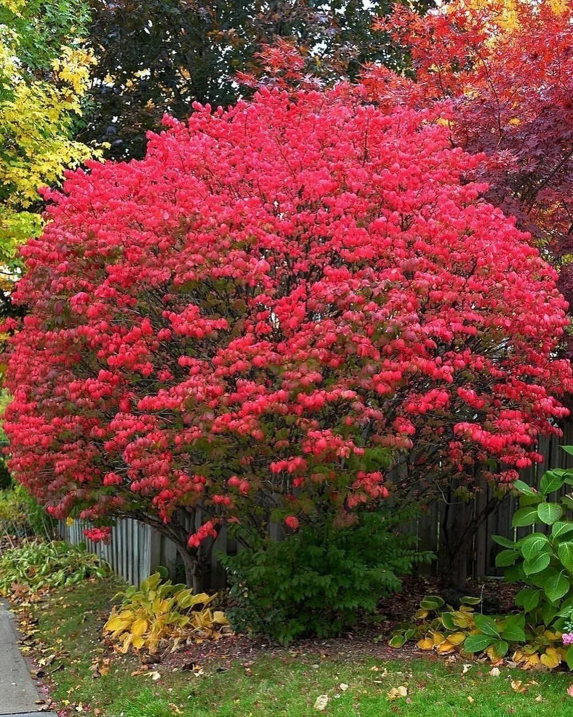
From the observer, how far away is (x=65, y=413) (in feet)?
20.8

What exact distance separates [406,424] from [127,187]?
2857mm

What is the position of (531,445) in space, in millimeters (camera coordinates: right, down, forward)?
(2273, 810, 7691)

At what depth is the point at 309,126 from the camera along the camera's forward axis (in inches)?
252

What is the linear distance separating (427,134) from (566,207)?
6.75ft

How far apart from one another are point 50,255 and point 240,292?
5.14ft

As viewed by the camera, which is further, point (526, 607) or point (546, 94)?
point (546, 94)

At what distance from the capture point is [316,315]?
5805 mm

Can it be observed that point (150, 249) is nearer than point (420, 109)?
Yes

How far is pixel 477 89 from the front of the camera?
7.95 m

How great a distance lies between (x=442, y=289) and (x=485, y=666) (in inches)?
98.5

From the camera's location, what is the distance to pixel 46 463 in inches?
254

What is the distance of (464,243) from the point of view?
5.73 m

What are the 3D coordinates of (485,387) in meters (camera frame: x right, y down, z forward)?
(1.50, 0.22, 6.23)

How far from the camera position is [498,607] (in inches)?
268

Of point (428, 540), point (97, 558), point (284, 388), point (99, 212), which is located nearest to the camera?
point (284, 388)

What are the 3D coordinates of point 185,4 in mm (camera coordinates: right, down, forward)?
(-1518, -5323, 12500)

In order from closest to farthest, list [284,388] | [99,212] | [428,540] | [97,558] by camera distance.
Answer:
[284,388]
[99,212]
[428,540]
[97,558]

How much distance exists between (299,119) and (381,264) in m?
1.70

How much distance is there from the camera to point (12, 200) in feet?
34.8

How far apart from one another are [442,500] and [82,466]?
3208 mm

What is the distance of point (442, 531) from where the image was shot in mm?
7719

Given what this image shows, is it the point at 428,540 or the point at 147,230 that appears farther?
the point at 428,540
